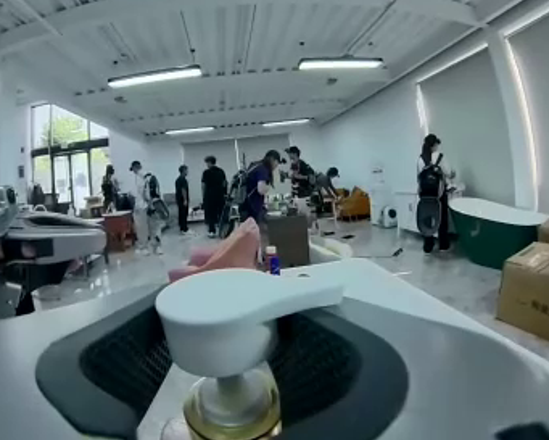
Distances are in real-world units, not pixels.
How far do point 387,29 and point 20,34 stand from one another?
4.150m

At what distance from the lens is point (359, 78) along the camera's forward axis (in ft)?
12.108

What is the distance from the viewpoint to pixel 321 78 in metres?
3.747

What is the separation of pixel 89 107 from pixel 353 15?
14.059ft

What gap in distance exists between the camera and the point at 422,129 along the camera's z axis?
374.7 cm

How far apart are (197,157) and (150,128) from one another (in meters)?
1.233

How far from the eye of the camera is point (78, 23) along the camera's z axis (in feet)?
3.816

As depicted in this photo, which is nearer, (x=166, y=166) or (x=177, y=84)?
(x=177, y=84)

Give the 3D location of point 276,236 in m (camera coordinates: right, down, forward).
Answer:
(0.020, 0.189, 2.875)

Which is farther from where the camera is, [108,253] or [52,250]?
[108,253]

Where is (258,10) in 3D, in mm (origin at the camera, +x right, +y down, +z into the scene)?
(-75, -2027, 1829)

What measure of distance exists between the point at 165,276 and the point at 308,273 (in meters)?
2.235

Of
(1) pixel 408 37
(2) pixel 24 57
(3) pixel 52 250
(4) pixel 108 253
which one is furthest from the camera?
(4) pixel 108 253

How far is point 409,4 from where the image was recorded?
174.5cm

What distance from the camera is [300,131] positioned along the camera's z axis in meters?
5.528

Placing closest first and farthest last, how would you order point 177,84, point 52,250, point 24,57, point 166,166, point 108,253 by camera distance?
point 52,250 < point 24,57 < point 177,84 < point 108,253 < point 166,166

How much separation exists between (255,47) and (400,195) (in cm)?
327.6

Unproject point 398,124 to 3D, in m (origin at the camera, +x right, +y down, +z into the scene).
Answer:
(2.412, -1.680, 4.248)

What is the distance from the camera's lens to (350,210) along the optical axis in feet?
18.966

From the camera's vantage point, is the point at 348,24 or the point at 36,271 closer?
the point at 36,271

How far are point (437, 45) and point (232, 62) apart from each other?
2.974m

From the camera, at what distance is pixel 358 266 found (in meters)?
1.776

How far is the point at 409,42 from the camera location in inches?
110.80
